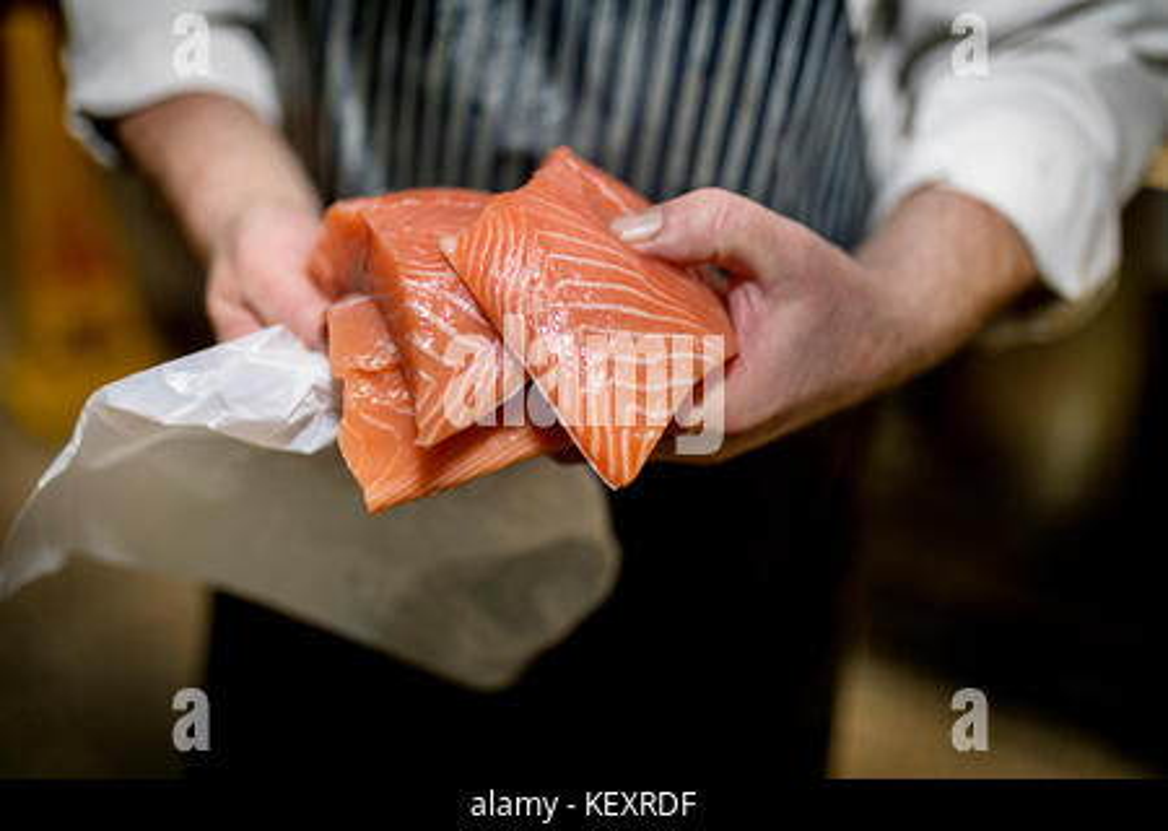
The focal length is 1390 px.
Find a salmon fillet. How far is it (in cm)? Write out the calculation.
Pixel: (593, 310)
Edge pixels: (517, 190), (663, 432)
Apparent span = √((663 − 517)² + (432 − 190)²) = 283 px
True span ≈ 11.0 cm
Distance from the camera = focal length × true span ÷ apparent span = 1390 × 11.0 ÷ 283 = 54.0 cm
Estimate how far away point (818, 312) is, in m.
0.589
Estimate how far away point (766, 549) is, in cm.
76.6
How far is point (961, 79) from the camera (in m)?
0.701
